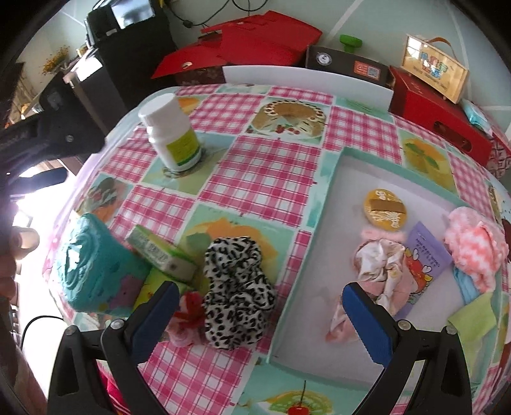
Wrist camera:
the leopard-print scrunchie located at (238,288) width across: 5 centimeters
